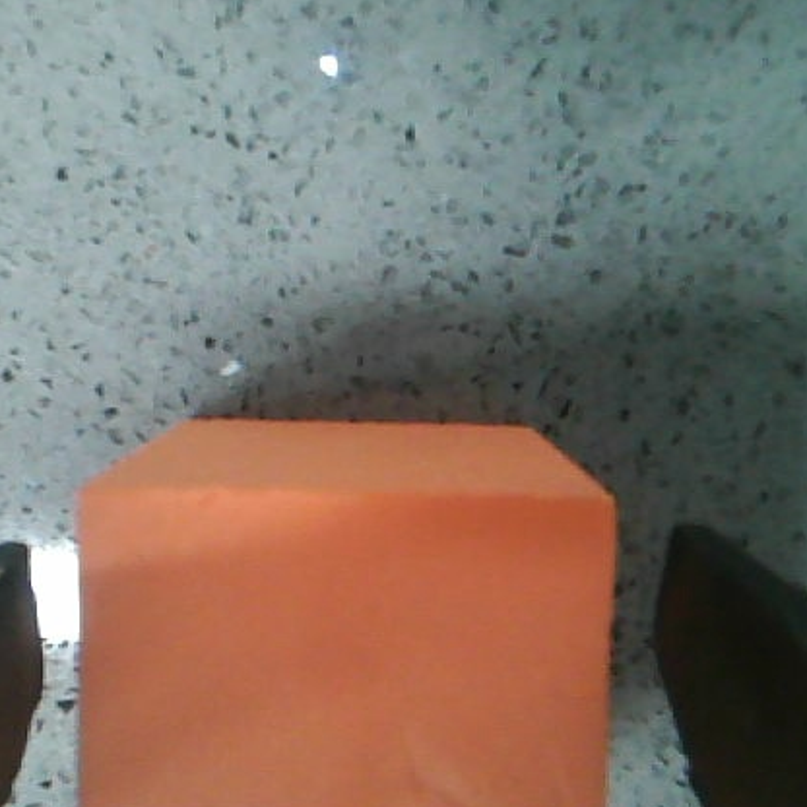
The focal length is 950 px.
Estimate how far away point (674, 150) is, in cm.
16.2
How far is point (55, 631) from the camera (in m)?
0.17
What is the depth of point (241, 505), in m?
0.10
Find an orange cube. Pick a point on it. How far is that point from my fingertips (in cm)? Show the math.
Where the fingertips would meet: pixel (371, 608), depth: about 11.7 cm
Orange cube: pixel (346, 621), depth: about 10.5 cm
Forward = object depth - fingertip depth = 10.5 - 11.7 = -1.2 cm
Right of the fingertips: about -0.3 cm
Down from the fingertips: about -0.2 cm
Straight-line distance = sqrt(forward^2 + right^2 + down^2) = sqrt((-1.2)^2 + (-0.3)^2 + (-0.2)^2) = 1.3 cm
